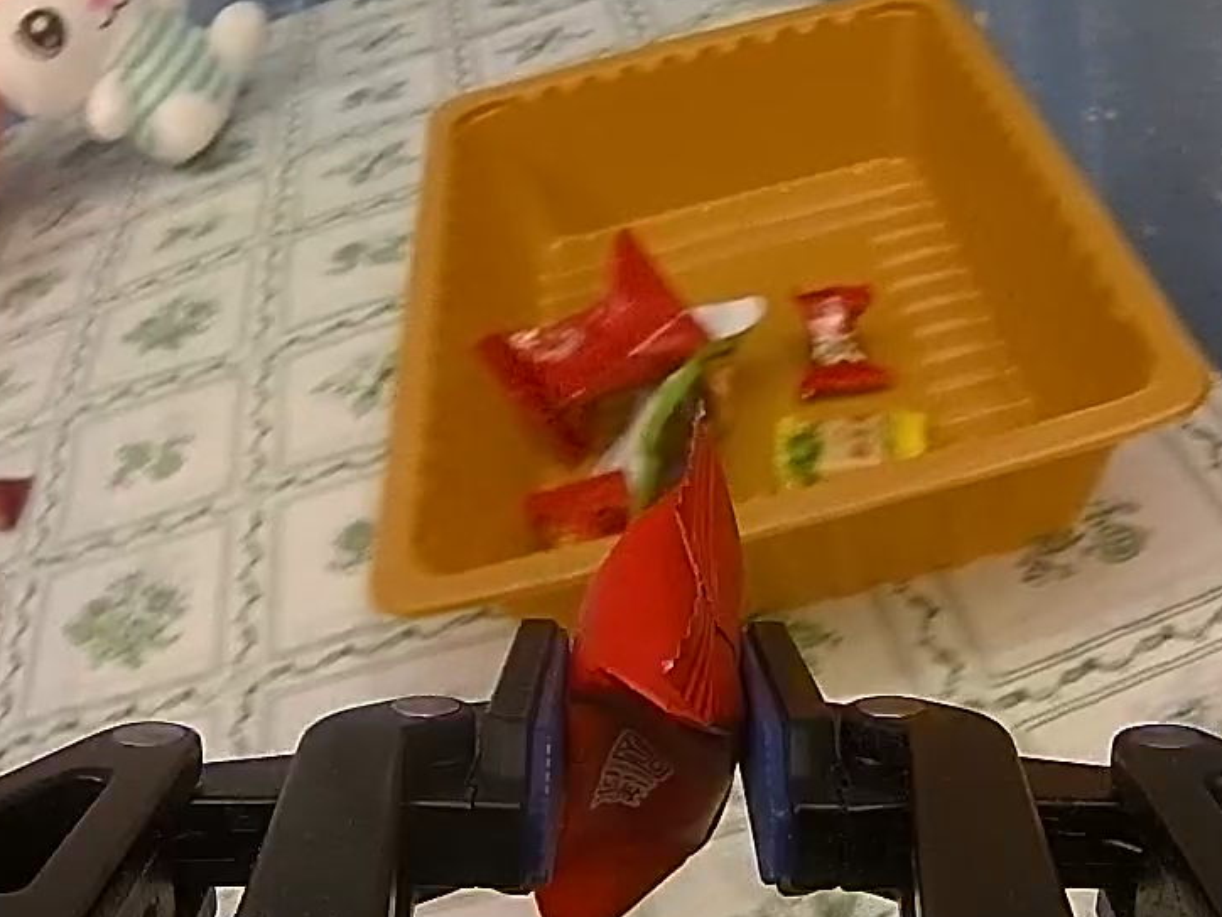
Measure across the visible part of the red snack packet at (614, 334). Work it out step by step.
Actual size ~ 6.0 cm
Opposite edges: (523, 406), (672, 289)
Size in pixels = sqrt((672 - 523)**2 + (406 - 289)**2) = 189 px
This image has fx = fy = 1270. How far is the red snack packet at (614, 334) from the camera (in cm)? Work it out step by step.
Distance from the camera = focal length * actual size / size in pixels = 1270 * 6.0 / 189 = 40.3 cm
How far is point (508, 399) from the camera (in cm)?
41.2
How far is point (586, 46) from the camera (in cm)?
66.4
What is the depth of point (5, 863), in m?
0.074
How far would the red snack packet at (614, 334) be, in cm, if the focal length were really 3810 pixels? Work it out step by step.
Distance from the camera = focal length * actual size / size in pixels = 3810 * 6.0 / 189 = 121.0 cm
